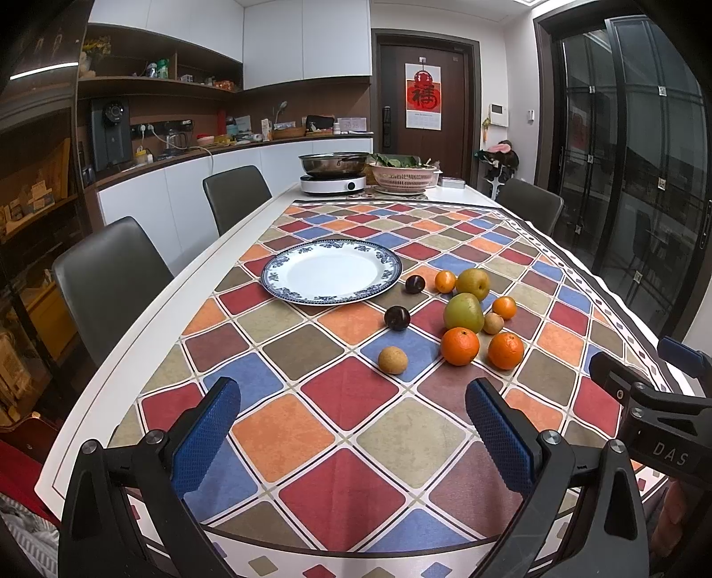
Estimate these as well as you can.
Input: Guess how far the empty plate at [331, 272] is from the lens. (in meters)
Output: 0.427 m
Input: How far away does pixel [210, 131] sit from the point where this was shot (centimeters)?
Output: 167.3 cm
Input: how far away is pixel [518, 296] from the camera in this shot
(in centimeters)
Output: 37.0 cm
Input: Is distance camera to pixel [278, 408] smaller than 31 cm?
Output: Yes
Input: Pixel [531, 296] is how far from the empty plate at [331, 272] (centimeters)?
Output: 32.4 cm
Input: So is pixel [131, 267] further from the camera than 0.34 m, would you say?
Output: Yes
